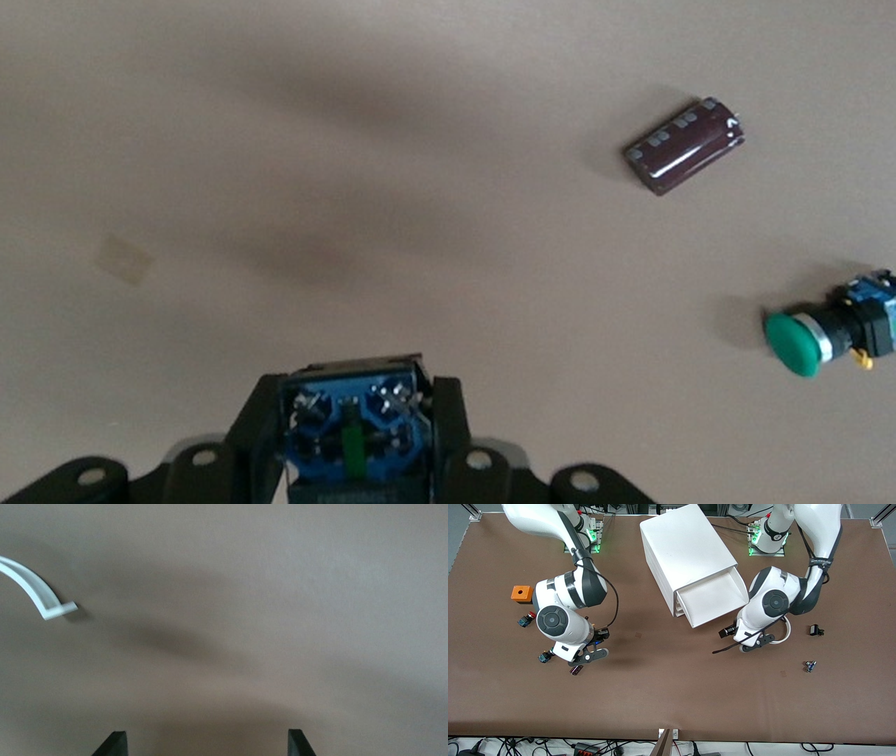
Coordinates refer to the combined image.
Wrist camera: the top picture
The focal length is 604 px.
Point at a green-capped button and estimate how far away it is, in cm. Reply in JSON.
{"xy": [831, 328], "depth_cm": 33.8}
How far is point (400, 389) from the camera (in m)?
0.147
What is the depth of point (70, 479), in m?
0.108
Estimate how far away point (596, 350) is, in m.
0.368
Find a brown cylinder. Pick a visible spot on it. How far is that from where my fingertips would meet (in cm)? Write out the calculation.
Where the fingertips would meet: pixel (362, 411), depth ≈ 16.4 cm
Brown cylinder: pixel (681, 145), depth ≈ 30.7 cm
Forward = object depth - fingertip depth = 30.7 - 16.4 = 14.3 cm
Right of the fingertips ≈ 15.4 cm
Down from the fingertips ≈ -8.4 cm
Straight-line distance = √(forward² + right² + down²) = √(14.3² + 15.4² + (-8.4)²) = 22.6 cm
